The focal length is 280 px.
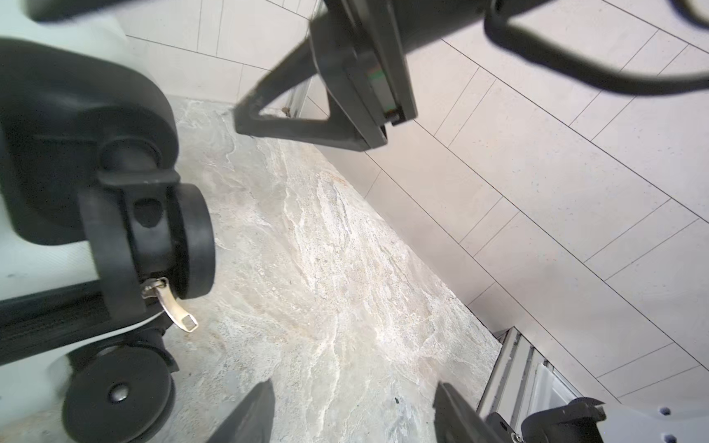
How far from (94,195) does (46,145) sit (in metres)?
0.037

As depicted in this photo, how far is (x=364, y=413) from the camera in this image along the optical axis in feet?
0.958

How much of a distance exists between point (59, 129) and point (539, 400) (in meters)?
0.597

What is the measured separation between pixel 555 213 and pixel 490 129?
0.175m

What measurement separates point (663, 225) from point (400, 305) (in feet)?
1.293

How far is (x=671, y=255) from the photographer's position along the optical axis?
39.9 cm

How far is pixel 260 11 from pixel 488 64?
1.505 ft

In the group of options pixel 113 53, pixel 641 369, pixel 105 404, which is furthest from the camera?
pixel 641 369

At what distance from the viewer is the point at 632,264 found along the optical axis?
0.426 m

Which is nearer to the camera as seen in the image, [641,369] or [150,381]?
[150,381]

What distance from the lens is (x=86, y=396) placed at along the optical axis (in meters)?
0.176

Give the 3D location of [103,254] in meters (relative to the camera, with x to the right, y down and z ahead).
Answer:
(-0.096, 0.012, 0.105)

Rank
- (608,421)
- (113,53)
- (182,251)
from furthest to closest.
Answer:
(608,421) > (113,53) > (182,251)

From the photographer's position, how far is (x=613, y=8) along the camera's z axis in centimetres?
39.8

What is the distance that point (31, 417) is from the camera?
0.184 m

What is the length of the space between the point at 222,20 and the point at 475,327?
718 mm

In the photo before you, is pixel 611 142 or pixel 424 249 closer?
pixel 611 142

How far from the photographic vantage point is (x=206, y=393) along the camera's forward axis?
241 mm

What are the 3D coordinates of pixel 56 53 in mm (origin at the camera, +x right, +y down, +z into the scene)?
(-129, -68, 124)

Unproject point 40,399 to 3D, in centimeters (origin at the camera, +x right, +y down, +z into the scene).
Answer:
(-21.5, 11.4, 18.3)

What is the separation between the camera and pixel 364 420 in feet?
0.943

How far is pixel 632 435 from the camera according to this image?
0.197m
